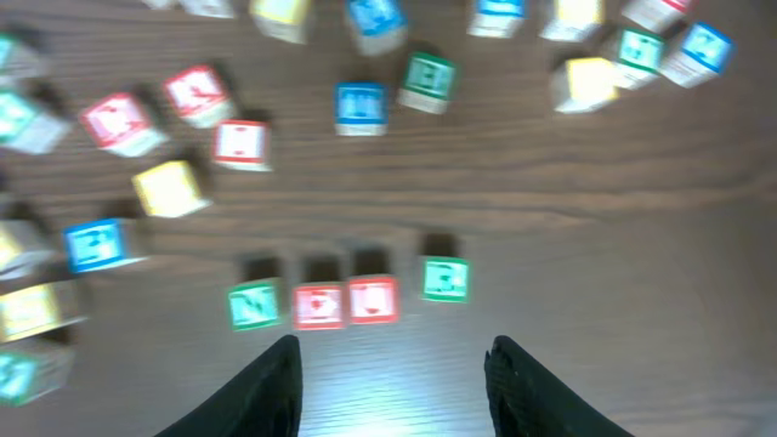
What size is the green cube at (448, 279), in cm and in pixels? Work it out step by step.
Actual size ≈ 3.1 cm
Opposite edges: (424, 279), (468, 279)
Apparent size = 468 − 424 = 44 px
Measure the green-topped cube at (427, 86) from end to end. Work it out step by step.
Actual size ≈ 3.9 cm
Opposite edges: (420, 110), (436, 58)
Apparent size = √((436 − 420)² + (110 − 58)²) = 54 px
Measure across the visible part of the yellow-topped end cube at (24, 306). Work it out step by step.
Actual size ≈ 3.0 cm
Opposite edges: (20, 290), (32, 334)
Apparent size = √((32 − 20)² + (334 − 290)²) = 46 px
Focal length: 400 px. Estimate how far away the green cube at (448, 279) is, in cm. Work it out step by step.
Distance from the camera = focal length × actual size ÷ apparent size = 400 × 3.1 ÷ 44 = 28.2 cm
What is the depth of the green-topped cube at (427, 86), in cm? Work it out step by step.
Distance from the camera = focal length × actual size ÷ apparent size = 400 × 3.9 ÷ 54 = 28.9 cm
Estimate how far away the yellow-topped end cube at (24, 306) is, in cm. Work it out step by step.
Distance from the camera = focal length × actual size ÷ apparent size = 400 × 3.0 ÷ 46 = 26.1 cm
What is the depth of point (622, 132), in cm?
32.2
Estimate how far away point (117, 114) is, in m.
0.266
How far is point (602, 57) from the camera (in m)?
0.320
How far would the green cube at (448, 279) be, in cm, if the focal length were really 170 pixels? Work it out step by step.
Distance from the camera = focal length × actual size ÷ apparent size = 170 × 3.1 ÷ 44 = 12.0 cm
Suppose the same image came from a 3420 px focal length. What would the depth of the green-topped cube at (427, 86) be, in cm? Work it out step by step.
Distance from the camera = focal length × actual size ÷ apparent size = 3420 × 3.9 ÷ 54 = 247.0 cm
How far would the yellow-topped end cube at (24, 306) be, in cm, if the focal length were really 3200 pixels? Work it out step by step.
Distance from the camera = focal length × actual size ÷ apparent size = 3200 × 3.0 ÷ 46 = 208.7 cm
